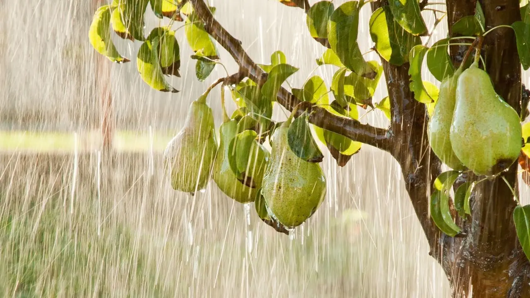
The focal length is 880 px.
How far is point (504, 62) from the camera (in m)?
0.73
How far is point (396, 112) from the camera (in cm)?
82.8
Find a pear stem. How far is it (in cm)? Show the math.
Pixel: (222, 105)
Edge pixels: (221, 85), (225, 121)
Size in the image = √((225 - 221)² + (121 - 85)²) = 36 px
Actual size ≈ 3.4 cm
Depth = focal length × actual size / size in the image = 880 × 3.4 / 36 = 83.1 cm
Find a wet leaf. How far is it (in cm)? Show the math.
Pixel: (391, 37)
Edge pixels: (374, 11), (406, 61)
Size in the image = √((406 - 374)² + (61 - 11)²) = 59 px
Actual size ≈ 5.4 cm
Depth = focal length × actual size / size in the image = 880 × 5.4 / 59 = 80.5 cm
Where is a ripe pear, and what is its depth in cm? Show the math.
Pixel: (483, 125)
Edge pixels: (469, 67), (495, 174)
Size in the image = √((495 - 469)² + (174 - 67)²) = 110 px
Actual size ≈ 8.3 cm
Depth = focal length × actual size / size in the image = 880 × 8.3 / 110 = 66.4 cm
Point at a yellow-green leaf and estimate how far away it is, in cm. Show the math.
Pixel: (104, 35)
Edge pixels: (97, 9), (112, 61)
Size in the image = √((112 - 97)² + (61 - 9)²) = 54 px
Actual size ≈ 5.5 cm
Depth = focal length × actual size / size in the image = 880 × 5.5 / 54 = 89.6 cm
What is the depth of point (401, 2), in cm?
74.8
